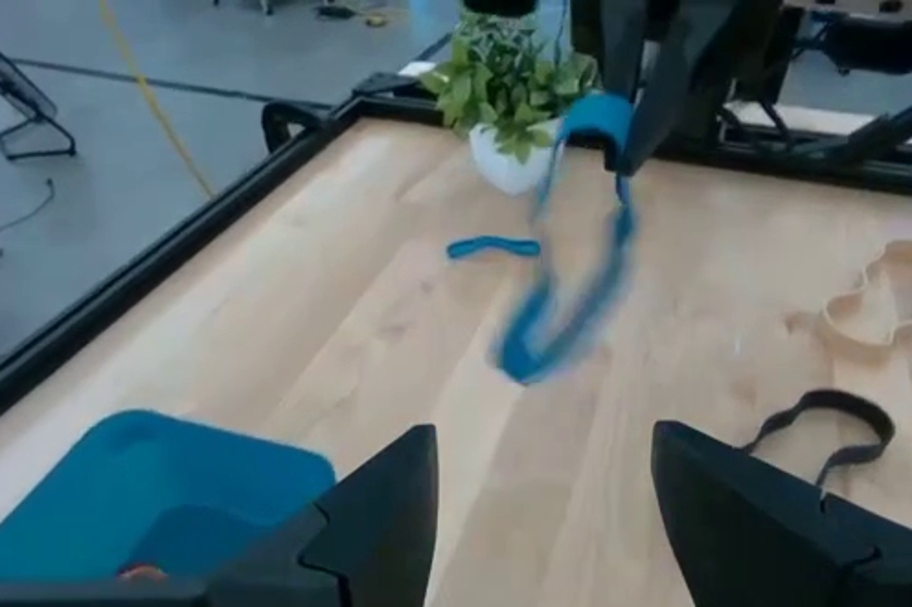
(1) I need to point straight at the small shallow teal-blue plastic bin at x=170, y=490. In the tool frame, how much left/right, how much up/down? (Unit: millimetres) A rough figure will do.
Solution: left 176 and down 125
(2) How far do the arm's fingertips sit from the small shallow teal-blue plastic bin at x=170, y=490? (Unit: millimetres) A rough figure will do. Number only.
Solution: 273
